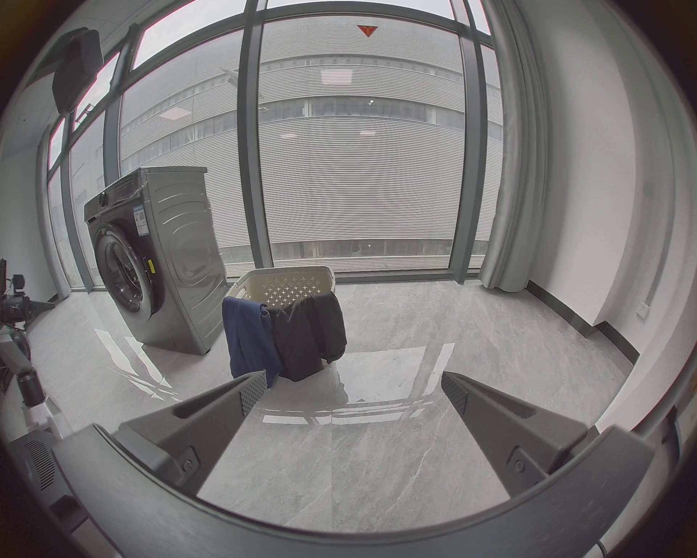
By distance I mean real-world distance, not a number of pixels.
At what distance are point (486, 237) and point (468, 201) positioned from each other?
367mm

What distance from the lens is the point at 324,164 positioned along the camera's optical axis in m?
1.077

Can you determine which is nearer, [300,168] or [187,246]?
[187,246]

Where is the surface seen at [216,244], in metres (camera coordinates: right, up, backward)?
(-0.683, 0.177, -0.847)

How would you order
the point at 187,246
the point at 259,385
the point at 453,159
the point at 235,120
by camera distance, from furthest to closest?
the point at 453,159 > the point at 235,120 > the point at 187,246 > the point at 259,385

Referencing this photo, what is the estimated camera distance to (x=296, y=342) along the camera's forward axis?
1.832 feet

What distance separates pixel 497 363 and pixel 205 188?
1.575 metres

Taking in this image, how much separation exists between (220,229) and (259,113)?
829 mm

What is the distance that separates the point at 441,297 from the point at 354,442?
3.291ft

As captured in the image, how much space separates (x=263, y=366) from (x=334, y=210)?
1.003 m

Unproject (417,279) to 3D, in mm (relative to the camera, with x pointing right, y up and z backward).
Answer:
(519, -10, -1385)

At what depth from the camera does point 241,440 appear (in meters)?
0.429

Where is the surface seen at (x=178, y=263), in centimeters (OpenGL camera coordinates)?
(-67.3, 5.8, -58.8)

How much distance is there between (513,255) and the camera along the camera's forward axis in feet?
3.427

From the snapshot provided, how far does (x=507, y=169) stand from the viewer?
0.884 metres

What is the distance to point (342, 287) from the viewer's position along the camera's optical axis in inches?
51.31

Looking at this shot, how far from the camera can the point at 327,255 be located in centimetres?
135.2

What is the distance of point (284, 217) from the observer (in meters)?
1.210

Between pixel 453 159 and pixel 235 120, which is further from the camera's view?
pixel 453 159

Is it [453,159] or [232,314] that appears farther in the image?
[453,159]

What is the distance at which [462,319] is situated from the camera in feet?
3.138

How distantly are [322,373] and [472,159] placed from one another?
1.526 m

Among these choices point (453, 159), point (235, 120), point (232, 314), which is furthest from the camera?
point (453, 159)
